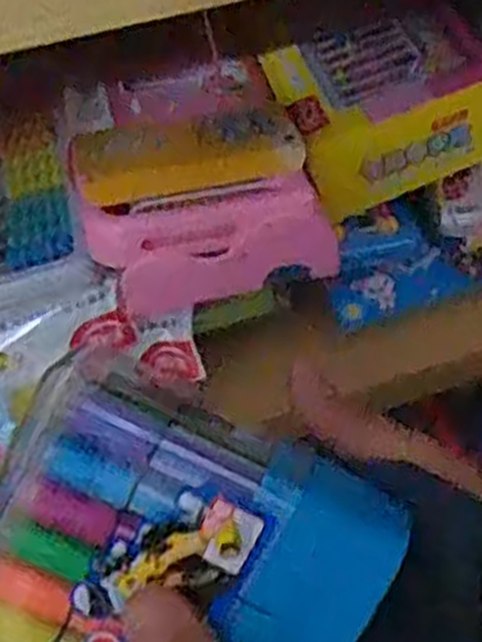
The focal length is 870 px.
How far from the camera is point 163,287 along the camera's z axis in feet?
1.413

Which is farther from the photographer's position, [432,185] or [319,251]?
[432,185]

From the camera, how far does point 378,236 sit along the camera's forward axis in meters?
0.484

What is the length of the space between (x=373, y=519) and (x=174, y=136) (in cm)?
24.3

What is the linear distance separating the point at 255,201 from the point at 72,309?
102 millimetres

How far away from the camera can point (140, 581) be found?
269 mm

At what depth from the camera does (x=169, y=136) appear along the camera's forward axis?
0.445 metres

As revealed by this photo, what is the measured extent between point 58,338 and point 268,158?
13.2cm

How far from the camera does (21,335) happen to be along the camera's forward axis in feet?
1.421

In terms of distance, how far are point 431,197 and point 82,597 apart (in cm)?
29.6

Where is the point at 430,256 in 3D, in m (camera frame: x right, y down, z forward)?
(0.107, -0.036, 0.486)

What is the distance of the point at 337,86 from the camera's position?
46.9cm

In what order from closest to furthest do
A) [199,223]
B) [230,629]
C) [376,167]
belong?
[230,629] → [199,223] → [376,167]

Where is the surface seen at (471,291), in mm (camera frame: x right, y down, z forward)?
(131, -17, 486)

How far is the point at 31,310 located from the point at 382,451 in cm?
21.7

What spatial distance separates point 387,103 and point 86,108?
0.163 metres

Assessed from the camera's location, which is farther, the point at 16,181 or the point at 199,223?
the point at 16,181

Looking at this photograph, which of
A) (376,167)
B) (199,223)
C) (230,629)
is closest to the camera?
(230,629)

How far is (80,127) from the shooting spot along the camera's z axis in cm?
46.6

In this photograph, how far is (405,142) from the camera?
1.479 feet

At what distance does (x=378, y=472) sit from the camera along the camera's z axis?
0.280 metres

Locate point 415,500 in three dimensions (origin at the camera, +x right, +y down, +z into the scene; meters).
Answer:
(0.055, 0.056, 0.276)

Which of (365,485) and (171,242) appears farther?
(171,242)
